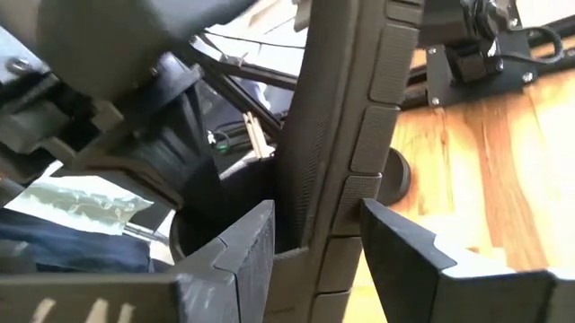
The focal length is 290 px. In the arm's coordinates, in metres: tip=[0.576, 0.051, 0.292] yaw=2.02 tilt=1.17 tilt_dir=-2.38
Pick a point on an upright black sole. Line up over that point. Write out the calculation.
Upright black sole: pixel (347, 126)
Going straight down, the gripper lands at: (321, 211)
Gap right in the picture: about 0.023 m
Gap up in the picture: about 0.016 m
Picture right, in the arm's axes = (cos(yaw), sin(yaw)) = (cos(2.02), sin(2.02)) = (-0.434, 0.901)
Picture up, in the arm's axes = (-sin(yaw), cos(yaw)) = (-0.901, -0.434)
Move = gap right * picture right + gap up * picture up = 0.023 * (-0.434, 0.901) + 0.016 * (-0.901, -0.434) = (-0.024, 0.014) m
Target = tip + move = (0.576, 0.051) + (-0.024, 0.014) = (0.552, 0.065) m
Distance to move = sqrt((-0.024)^2 + 0.014^2) = 0.028 m
Lined up to begin with (within 0.02 m)? 0.028 >= 0.02, so no
